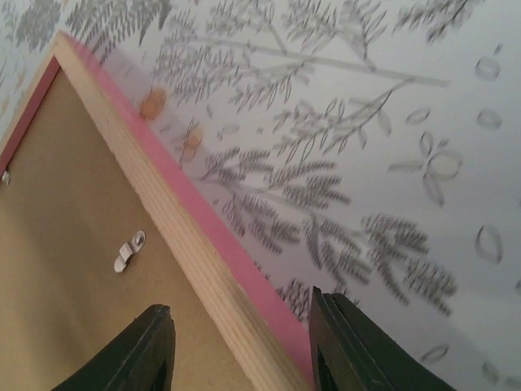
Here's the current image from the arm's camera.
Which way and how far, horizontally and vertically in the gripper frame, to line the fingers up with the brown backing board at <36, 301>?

12 cm left / 8 cm down

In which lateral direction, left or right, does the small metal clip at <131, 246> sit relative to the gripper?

left

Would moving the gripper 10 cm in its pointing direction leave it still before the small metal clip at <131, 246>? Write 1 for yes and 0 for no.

0

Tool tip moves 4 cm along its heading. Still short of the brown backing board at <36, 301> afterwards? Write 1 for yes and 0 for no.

1

